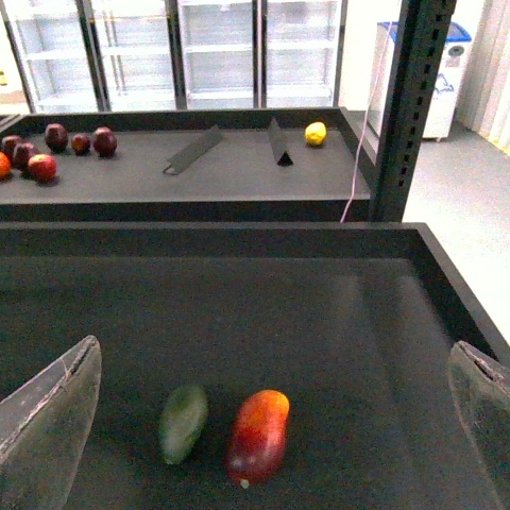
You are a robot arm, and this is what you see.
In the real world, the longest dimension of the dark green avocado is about 3.8 inches.
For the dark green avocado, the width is 2.0 inches.
